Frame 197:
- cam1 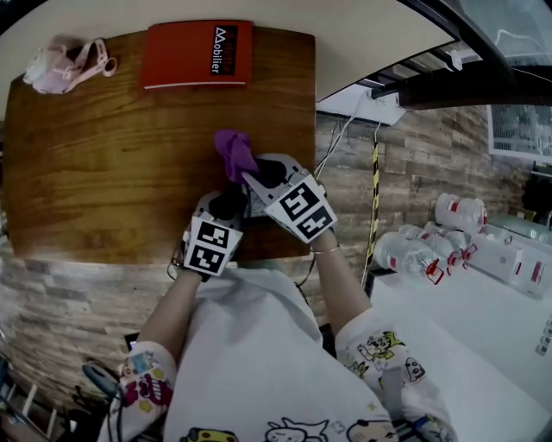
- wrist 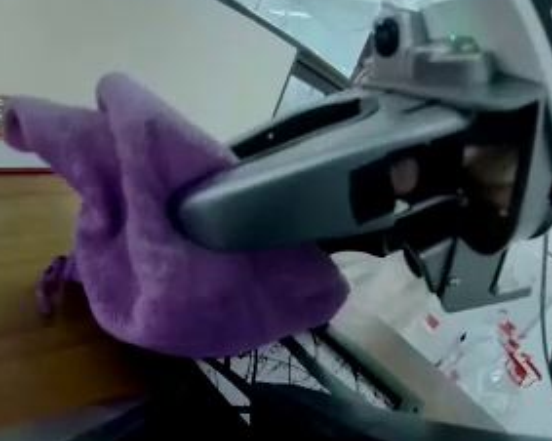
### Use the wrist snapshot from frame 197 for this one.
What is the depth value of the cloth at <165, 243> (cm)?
Roughly 11.3 cm

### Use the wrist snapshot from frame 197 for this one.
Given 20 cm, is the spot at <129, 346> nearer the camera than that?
Yes

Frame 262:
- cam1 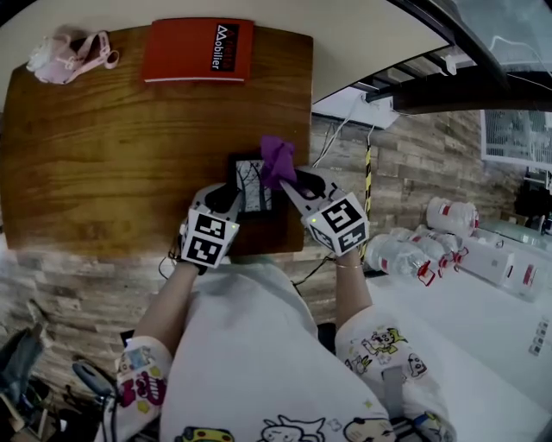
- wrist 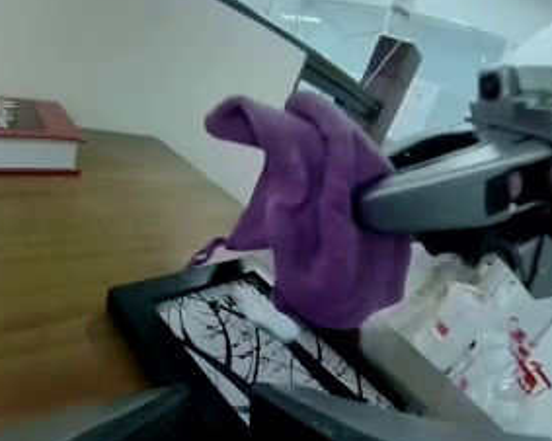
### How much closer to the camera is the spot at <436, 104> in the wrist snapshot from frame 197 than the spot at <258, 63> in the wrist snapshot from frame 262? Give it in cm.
42.1 cm

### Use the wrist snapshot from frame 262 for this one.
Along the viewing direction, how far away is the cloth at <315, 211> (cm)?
Roughly 15.1 cm

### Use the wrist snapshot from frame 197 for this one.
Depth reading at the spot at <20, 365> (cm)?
Roughly 8.2 cm

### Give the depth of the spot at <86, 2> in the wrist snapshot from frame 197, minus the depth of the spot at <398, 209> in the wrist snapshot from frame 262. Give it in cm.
14.3 cm

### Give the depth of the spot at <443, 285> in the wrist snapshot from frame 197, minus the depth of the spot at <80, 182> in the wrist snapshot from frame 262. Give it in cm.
-8.6 cm

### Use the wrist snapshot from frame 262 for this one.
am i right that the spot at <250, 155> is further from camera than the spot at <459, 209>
Yes

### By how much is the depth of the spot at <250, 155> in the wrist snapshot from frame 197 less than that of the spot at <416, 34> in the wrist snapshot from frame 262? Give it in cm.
263.1 cm

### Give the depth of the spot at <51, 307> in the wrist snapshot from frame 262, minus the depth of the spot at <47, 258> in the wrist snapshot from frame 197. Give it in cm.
-2.4 cm

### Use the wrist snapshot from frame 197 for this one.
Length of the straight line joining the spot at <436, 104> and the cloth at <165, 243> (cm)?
Roughly 12.8 cm

